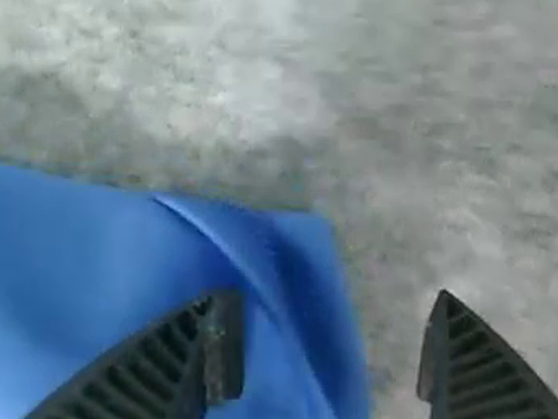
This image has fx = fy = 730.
- real distance the point at (398, 95) to the point at (326, 57): 16 millimetres
- the point at (438, 158) z-depth: 147 millimetres
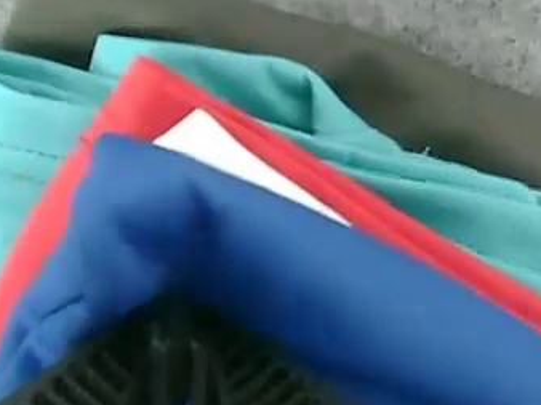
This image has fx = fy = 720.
- real distance the point at (28, 127) to the point at (252, 159): 41 millimetres
- the point at (431, 61) z-depth: 176 millimetres
